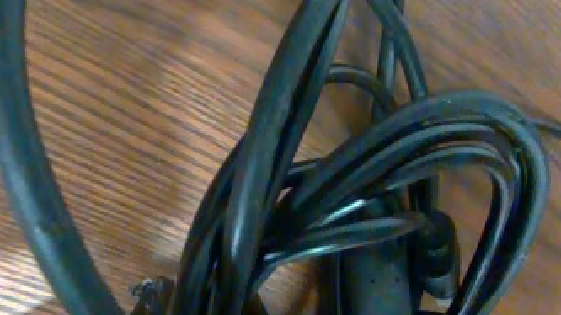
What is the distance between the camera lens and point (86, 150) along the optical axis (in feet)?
0.340

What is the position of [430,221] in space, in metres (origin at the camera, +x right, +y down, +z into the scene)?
(0.034, 0.015, 0.134)

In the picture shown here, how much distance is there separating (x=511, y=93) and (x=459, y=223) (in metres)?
0.039

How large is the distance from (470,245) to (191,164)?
0.089 m

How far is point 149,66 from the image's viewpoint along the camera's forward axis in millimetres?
107

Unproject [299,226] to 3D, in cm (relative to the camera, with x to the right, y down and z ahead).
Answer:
(0.3, 1.4, 11.2)

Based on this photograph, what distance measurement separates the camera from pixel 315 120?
129 mm

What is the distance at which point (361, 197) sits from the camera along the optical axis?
11.8 centimetres

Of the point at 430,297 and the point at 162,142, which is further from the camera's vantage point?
the point at 430,297

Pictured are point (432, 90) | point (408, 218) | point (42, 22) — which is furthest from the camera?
point (432, 90)

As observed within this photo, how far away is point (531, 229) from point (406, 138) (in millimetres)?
49

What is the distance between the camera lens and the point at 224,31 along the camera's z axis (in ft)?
0.374

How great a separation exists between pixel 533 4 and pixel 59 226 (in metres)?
0.148

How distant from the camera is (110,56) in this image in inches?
4.04

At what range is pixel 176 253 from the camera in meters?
0.117

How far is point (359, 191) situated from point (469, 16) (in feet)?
0.210

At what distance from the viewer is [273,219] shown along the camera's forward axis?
110mm

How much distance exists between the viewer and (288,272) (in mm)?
133

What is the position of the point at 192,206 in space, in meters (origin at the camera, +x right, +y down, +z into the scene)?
(-0.019, 0.010, 0.117)

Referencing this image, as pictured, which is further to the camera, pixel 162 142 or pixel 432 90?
pixel 432 90

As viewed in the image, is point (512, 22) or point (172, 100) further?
point (512, 22)

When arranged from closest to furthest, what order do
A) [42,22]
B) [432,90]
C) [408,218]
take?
[42,22]
[408,218]
[432,90]

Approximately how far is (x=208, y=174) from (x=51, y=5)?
1.85 inches
